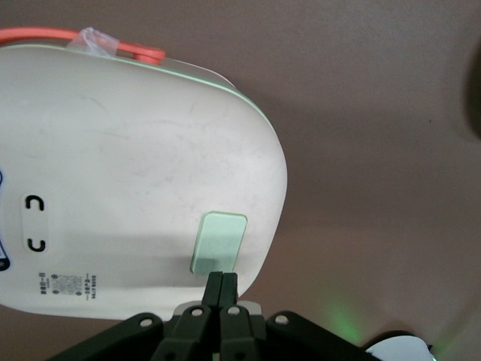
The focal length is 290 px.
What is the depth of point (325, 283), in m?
0.45
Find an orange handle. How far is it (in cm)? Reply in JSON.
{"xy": [152, 56], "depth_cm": 15.8}
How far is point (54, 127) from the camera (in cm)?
12.8
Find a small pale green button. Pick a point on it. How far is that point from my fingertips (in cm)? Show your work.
Where the fingertips would meet: at (225, 280), depth ~ 15.5 cm
Small pale green button: at (221, 229), depth ~ 15.9 cm
Forward = object depth - fingertip depth = 15.9 - 15.5 = 0.4 cm
Right of the fingertips ~ -0.3 cm
Down from the fingertips ~ -2.7 cm
Distance = sqrt(forward**2 + right**2 + down**2) = sqrt(0.4**2 + (-0.3)**2 + (-2.7)**2) = 2.7 cm
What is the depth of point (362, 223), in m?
0.41
